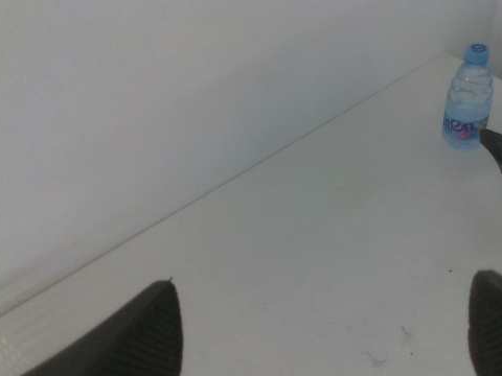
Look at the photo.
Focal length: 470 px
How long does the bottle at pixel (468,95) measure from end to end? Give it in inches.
6 in
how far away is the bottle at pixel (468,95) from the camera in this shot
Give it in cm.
67 cm
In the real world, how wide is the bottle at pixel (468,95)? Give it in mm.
64 mm
